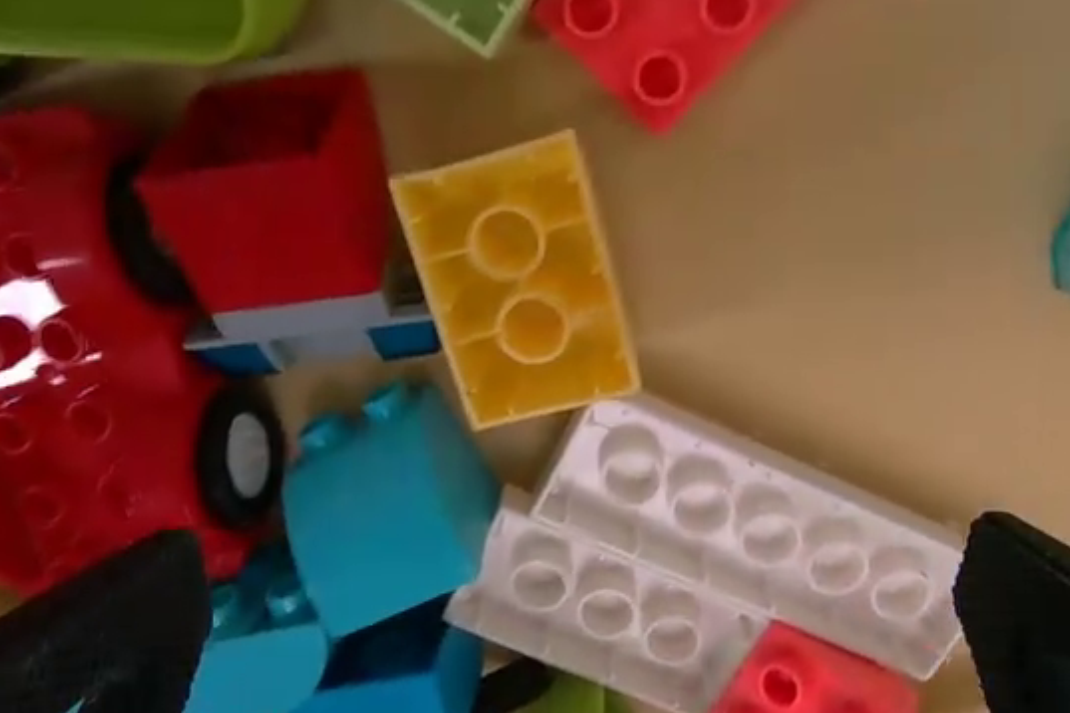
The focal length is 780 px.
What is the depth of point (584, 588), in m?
0.165
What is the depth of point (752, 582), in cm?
16.2
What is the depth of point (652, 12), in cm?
13.5
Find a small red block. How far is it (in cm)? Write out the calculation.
Location: (809, 694)
Opposite edges: (728, 687), (915, 687)
Size in pixels = 915 - 728 = 187 px
Real size ≈ 4.0 cm
Depth = focal length * real size / size in pixels = 780 * 4.0 / 187 = 16.7 cm
